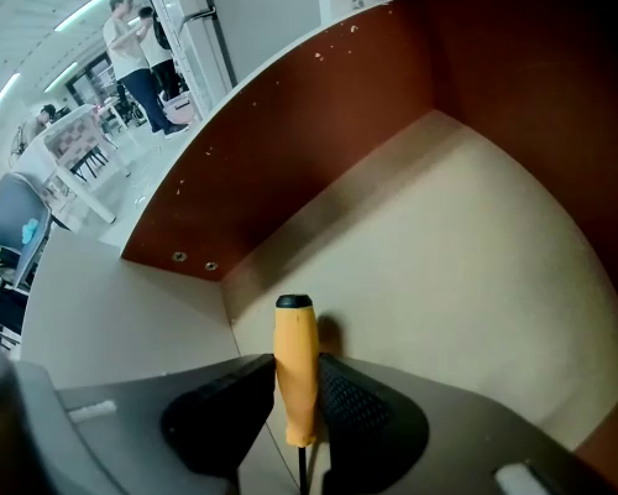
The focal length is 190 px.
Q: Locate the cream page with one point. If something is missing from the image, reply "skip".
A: skip
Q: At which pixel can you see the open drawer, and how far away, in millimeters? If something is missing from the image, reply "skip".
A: (460, 277), 94 mm
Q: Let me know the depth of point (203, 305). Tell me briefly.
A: That's 145 mm.
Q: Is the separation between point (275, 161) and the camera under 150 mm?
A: Yes
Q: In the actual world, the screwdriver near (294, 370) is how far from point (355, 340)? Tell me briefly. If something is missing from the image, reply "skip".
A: About 43 mm apart.
